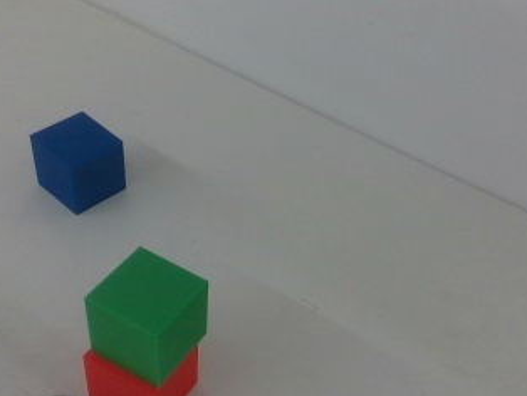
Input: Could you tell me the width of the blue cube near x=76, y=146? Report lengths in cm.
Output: From the image, the width of the blue cube near x=76, y=146 is estimated at 8 centimetres.
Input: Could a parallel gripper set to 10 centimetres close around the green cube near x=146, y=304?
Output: yes
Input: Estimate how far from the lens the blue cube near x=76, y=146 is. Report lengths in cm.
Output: The depth at the blue cube near x=76, y=146 is 61 centimetres.
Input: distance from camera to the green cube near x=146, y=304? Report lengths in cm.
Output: The distance between the camera and the green cube near x=146, y=304 comes out to 43 centimetres.
